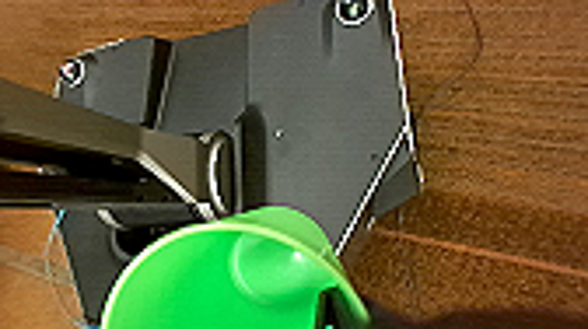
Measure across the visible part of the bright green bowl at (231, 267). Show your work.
True span: about 8.9 cm
Opposite edges: (127, 267), (341, 267)
Span in the image = 341 - 127 = 214 px
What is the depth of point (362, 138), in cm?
41.9
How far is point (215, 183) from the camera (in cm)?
38.8
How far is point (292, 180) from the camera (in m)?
0.430
